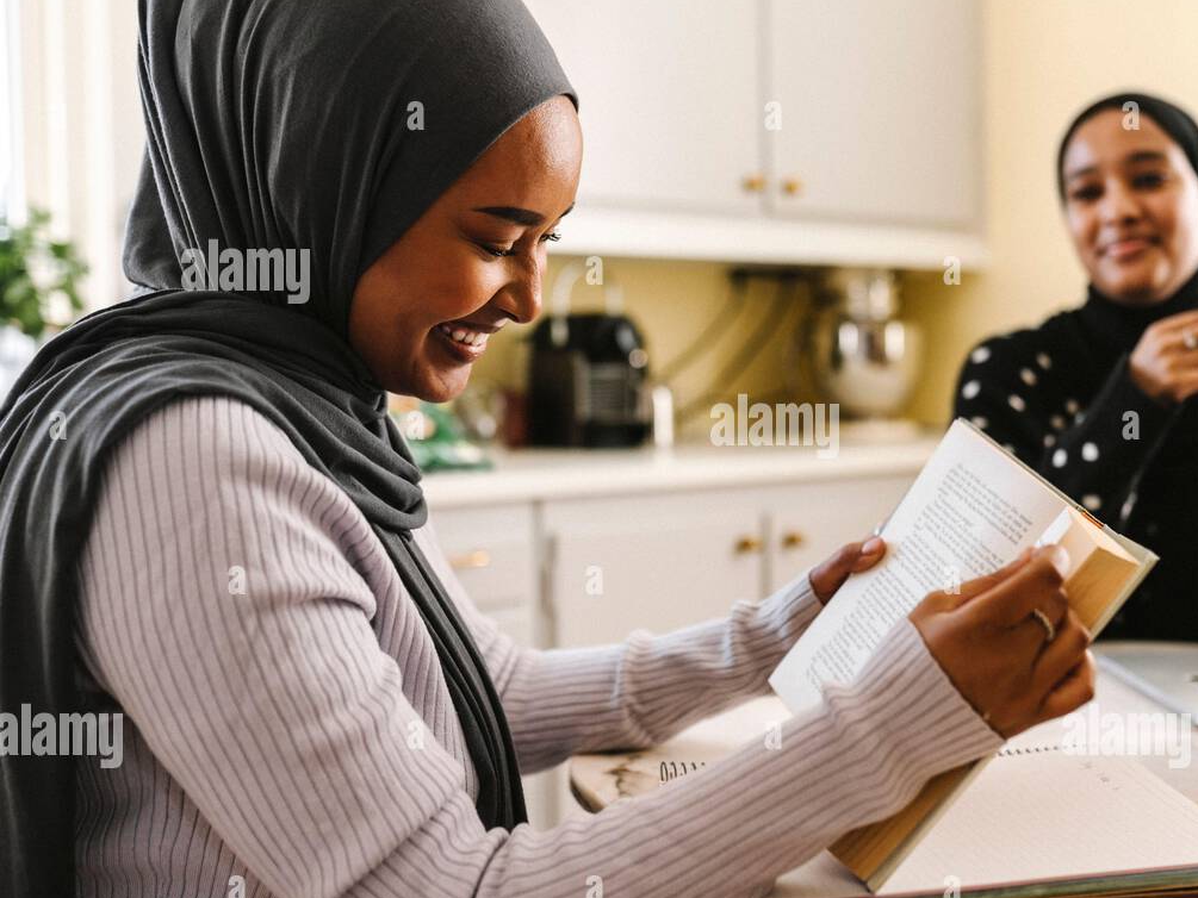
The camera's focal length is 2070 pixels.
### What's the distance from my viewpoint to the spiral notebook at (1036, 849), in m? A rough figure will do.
Around 1.06 m

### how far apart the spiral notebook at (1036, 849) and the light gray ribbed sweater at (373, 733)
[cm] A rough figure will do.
Around 34 cm

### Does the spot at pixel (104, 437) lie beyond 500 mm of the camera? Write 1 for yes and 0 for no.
1

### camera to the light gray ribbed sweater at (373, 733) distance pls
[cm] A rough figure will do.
Around 97 cm

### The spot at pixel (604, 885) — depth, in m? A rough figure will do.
Around 0.98 m

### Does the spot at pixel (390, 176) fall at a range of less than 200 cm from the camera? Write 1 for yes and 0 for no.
1

